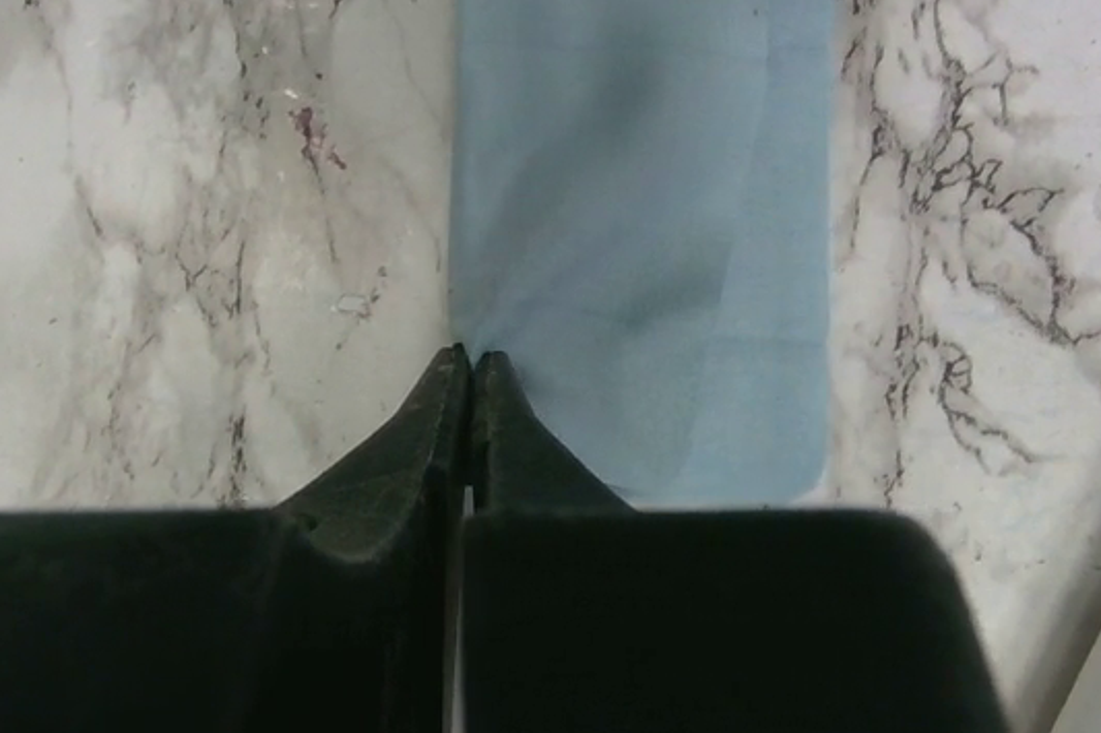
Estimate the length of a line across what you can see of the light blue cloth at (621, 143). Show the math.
Physical size ≈ 7.2 cm
Endpoints: (456, 142), (826, 146)
Size in pixels = √((826 - 456)² + (146 - 142)²) = 370 px
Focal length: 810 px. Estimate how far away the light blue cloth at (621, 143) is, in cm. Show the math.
Distance = focal length · physical size / size in pixels = 810 · 7.2 / 370 = 15.8 cm
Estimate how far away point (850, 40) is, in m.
0.159
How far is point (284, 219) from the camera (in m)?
0.156
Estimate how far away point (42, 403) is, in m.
0.152
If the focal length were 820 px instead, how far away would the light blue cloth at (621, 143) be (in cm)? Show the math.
Distance = focal length · physical size / size in pixels = 820 · 7.2 / 370 = 16.0 cm
